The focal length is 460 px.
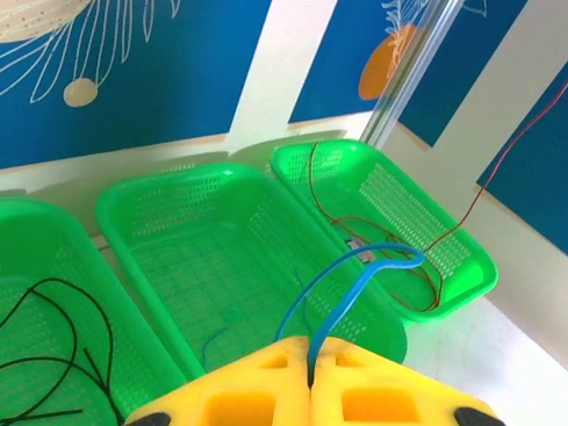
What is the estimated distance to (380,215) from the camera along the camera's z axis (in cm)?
86.6

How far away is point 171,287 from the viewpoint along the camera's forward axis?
23.88 inches

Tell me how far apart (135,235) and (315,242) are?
245mm

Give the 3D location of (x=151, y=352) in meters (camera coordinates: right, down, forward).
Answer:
(-0.123, 0.130, 0.437)

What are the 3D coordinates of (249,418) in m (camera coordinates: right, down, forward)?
(-0.006, 0.034, 0.076)

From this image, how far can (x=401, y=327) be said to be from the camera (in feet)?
1.833

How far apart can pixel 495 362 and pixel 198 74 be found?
2.009 ft

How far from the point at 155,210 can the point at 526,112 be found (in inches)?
24.89

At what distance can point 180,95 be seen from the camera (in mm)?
582

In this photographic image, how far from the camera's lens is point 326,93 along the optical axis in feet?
2.579

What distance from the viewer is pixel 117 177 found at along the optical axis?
0.610m

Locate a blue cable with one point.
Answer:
[365,273]

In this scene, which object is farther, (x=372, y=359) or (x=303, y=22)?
(x=303, y=22)

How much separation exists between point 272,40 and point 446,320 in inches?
20.18

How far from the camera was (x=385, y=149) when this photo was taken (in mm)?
986

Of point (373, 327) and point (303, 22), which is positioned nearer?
point (373, 327)

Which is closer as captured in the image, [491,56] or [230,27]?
[230,27]

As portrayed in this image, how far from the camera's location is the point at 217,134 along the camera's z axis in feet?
2.226
